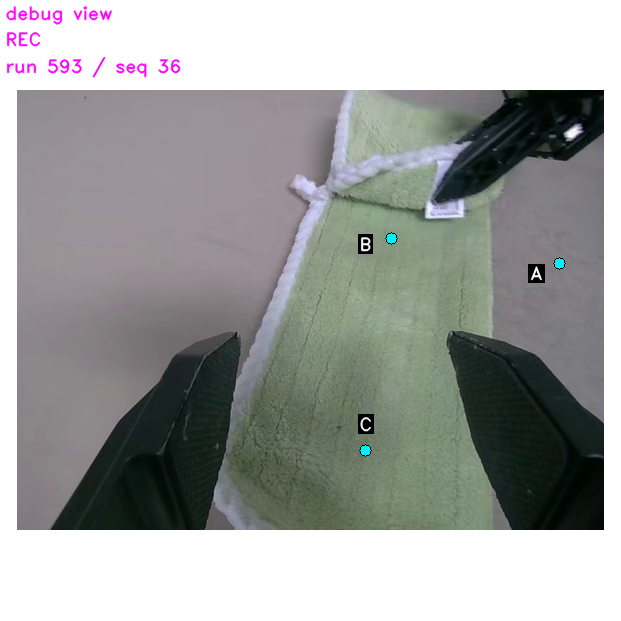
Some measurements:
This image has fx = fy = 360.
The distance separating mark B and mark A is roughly 106 millimetres.
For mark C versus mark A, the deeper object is mark A.
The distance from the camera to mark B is 220 millimetres.
